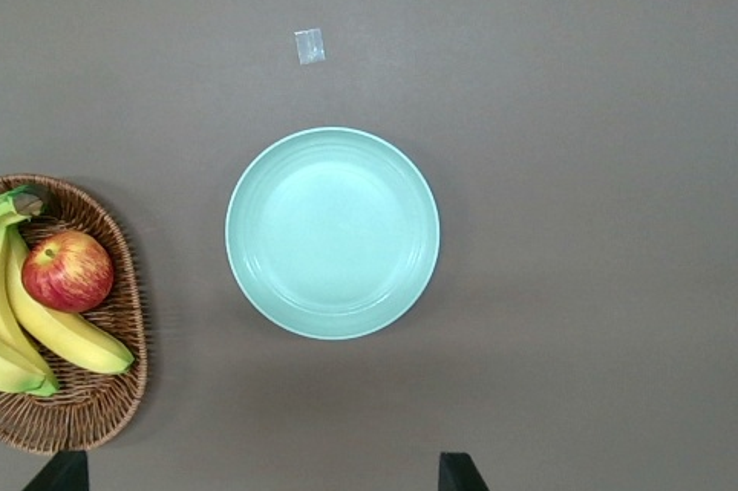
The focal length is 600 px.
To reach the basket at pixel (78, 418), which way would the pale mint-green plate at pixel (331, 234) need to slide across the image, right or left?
Left
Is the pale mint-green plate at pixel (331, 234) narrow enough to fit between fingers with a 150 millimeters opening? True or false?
False
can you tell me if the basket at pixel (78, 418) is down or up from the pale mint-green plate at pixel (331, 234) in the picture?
Down
